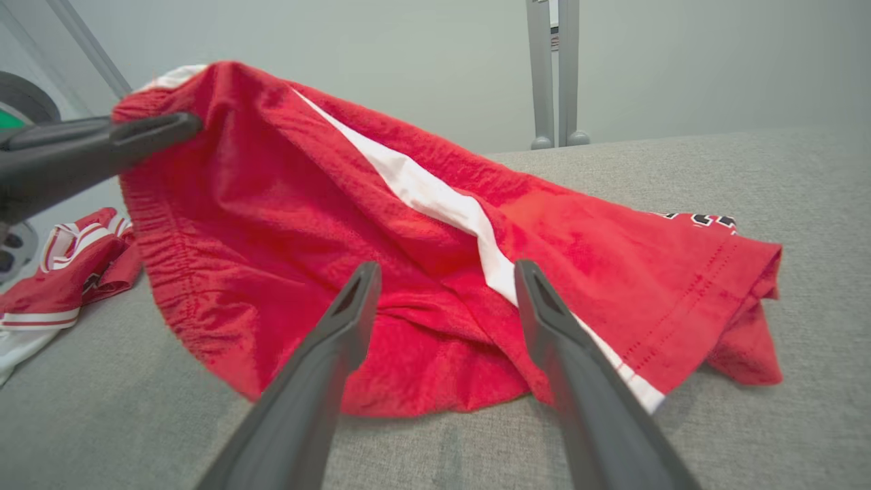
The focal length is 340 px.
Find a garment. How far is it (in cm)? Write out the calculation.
Location: (422, 271)
Endpoints: (393, 417), (476, 154)
Apparent span = sqrt((476 - 393)**2 + (417 - 154)**2) = 276 px
True span ~ 15.8 cm
Depth = focal length * true span / apparent span = 340 * 15.8 / 276 = 19.5 cm
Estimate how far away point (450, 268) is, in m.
0.192
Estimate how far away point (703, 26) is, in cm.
49.1
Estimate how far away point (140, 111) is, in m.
0.139
